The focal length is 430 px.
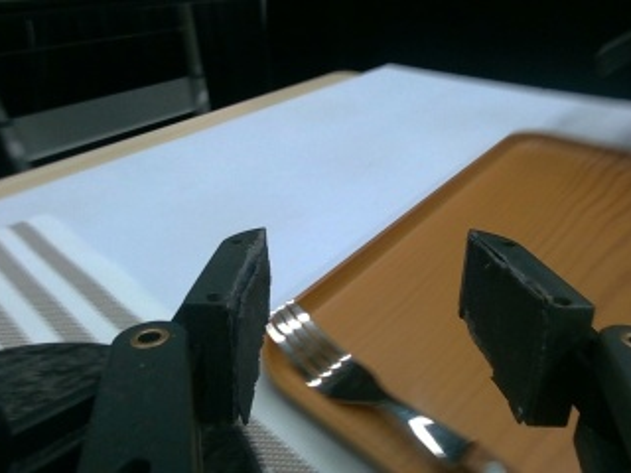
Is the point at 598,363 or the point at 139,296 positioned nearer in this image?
the point at 598,363

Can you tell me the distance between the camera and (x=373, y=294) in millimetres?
245

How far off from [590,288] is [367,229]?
0.145m

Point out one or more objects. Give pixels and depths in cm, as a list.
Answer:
- fork tines (306, 341): 21.5 cm

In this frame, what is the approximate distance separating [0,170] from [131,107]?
1.722 ft

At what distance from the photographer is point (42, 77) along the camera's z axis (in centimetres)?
147.2

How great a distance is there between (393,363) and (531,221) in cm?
17.4

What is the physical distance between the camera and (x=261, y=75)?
1.910 metres

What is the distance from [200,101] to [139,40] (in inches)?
13.22

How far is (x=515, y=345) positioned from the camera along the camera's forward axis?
0.076 metres

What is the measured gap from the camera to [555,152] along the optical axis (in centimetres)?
40.8

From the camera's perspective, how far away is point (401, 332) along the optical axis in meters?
0.220

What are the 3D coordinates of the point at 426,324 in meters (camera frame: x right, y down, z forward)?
(0.059, 0.047, 0.225)

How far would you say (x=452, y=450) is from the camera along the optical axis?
0.166 meters

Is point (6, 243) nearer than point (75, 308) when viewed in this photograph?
No

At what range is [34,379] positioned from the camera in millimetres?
184

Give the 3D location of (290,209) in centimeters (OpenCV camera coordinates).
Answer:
(-1.9, -2.1, 34.0)

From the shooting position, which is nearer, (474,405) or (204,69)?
(474,405)
